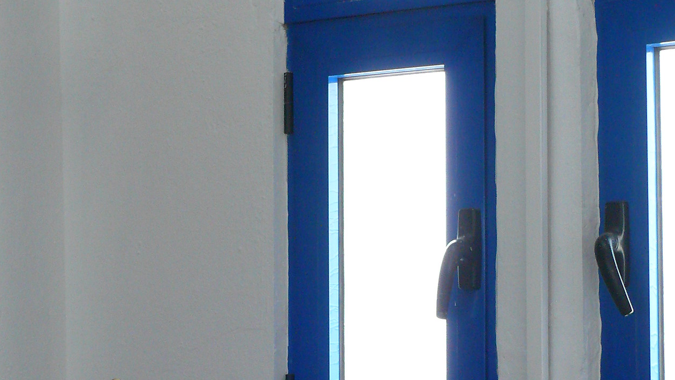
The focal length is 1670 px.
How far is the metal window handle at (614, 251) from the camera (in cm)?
236.8
